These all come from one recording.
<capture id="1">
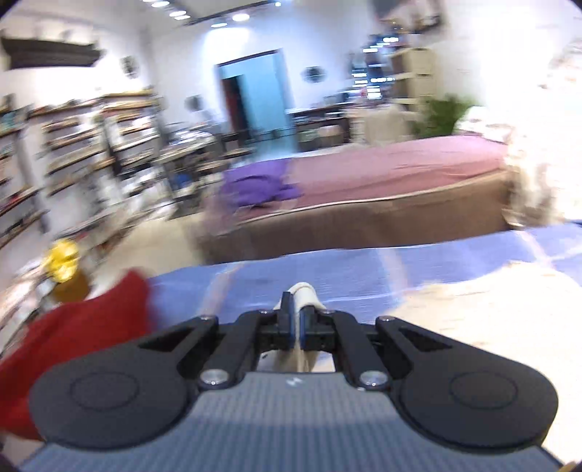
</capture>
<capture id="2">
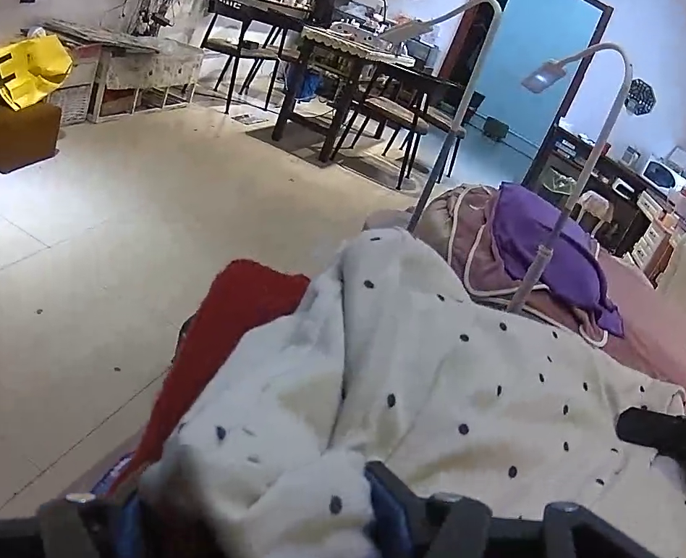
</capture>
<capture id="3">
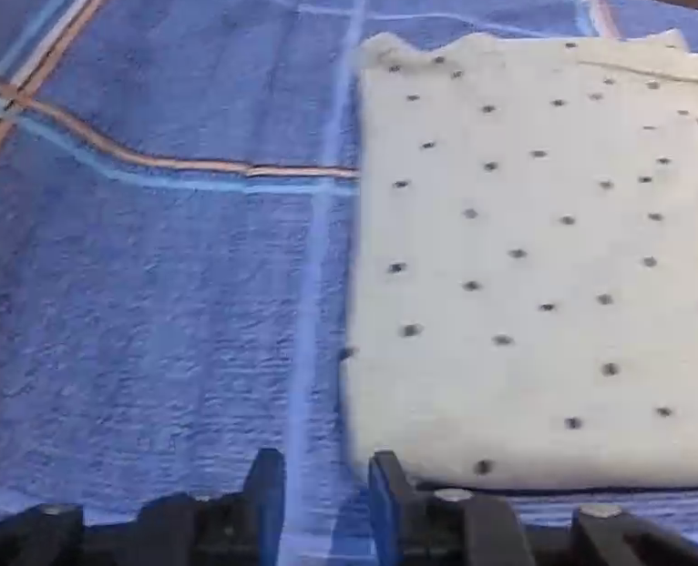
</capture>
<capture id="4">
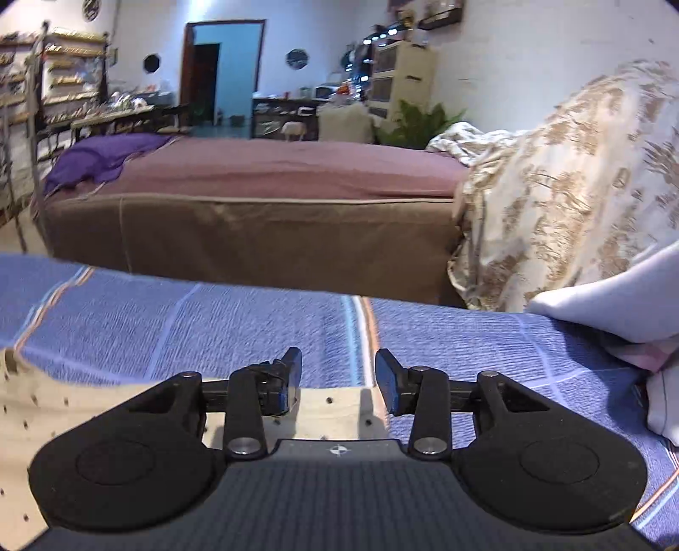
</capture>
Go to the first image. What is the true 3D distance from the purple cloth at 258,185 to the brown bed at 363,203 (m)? approx. 0.36 m
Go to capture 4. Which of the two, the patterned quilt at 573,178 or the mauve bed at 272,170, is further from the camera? the mauve bed
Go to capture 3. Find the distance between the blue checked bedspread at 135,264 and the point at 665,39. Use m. approx. 0.32 m
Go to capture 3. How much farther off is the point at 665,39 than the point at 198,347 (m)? approx. 0.13 m
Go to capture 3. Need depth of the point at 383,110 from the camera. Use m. approx. 0.30 m
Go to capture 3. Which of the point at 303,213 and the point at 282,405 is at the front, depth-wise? the point at 282,405
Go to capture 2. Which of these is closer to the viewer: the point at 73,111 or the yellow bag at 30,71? the yellow bag at 30,71
